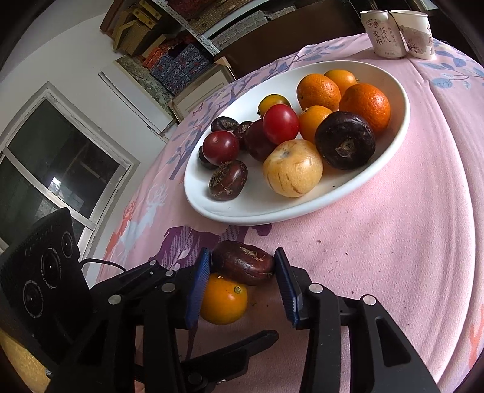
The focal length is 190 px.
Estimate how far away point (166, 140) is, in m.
1.393
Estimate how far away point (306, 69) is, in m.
0.206
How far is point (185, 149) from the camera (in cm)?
39.2
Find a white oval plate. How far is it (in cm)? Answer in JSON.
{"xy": [257, 205], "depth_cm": 15.3}
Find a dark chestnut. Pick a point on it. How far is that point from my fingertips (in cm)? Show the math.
Where the fingertips would meet: at (244, 257), depth: about 12.9 cm
Dark chestnut: at (227, 180), depth: about 16.1 cm
Forward = object depth - fingertip depth = 16.1 - 12.9 = 3.2 cm
Right of the fingertips: about -1.5 cm
Down from the fingertips: about -5.8 cm
Straight-line distance = sqrt(forward^2 + right^2 + down^2) = sqrt(3.2^2 + (-1.5)^2 + (-5.8)^2) = 6.8 cm
